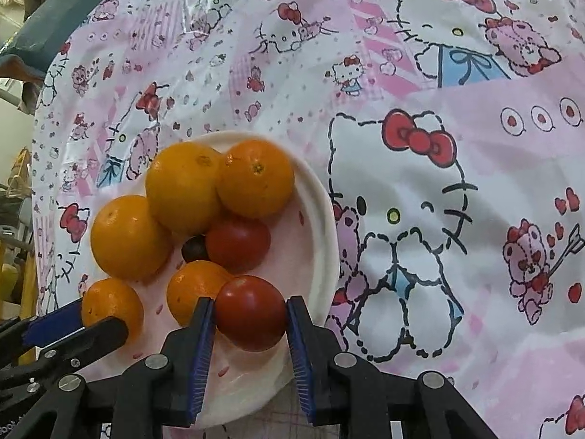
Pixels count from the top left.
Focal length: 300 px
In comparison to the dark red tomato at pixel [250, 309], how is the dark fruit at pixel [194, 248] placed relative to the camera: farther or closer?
Farther
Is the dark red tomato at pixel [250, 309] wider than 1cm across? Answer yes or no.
Yes
